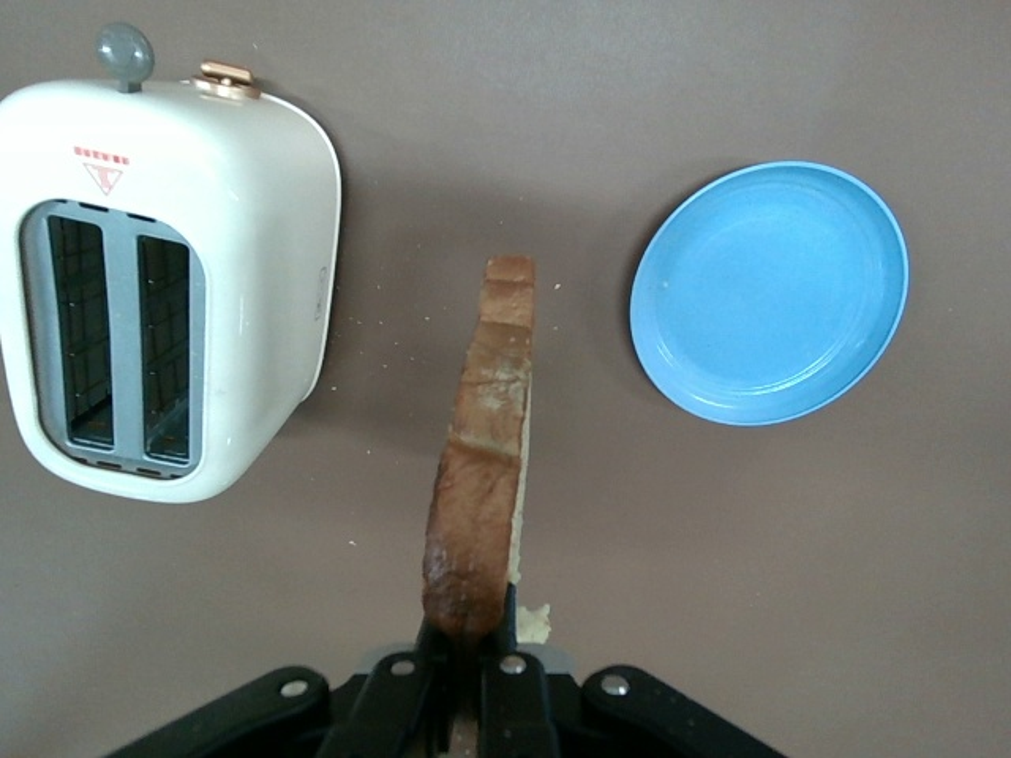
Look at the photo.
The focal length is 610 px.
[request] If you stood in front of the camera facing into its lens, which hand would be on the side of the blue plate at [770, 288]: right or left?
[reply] Left.
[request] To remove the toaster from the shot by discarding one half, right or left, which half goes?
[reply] Left.
